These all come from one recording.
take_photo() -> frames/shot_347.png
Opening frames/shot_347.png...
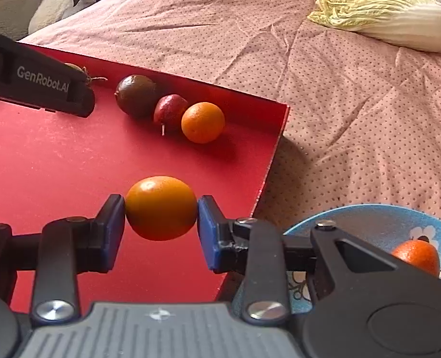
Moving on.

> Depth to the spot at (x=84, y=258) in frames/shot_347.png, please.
94 mm
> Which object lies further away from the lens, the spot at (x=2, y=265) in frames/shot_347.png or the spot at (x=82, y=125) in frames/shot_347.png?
the spot at (x=82, y=125) in frames/shot_347.png
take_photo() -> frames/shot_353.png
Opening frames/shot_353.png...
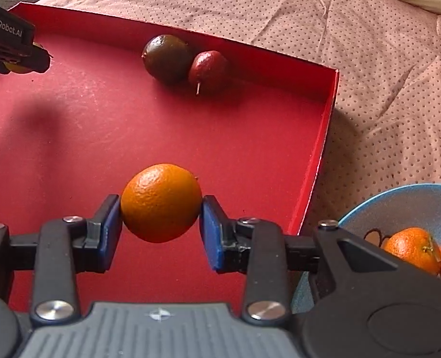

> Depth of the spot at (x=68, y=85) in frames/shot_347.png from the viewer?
131 mm
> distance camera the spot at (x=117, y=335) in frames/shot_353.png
52 mm
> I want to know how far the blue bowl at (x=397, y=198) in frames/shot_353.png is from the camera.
202 mm
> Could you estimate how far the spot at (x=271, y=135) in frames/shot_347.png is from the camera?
309 mm
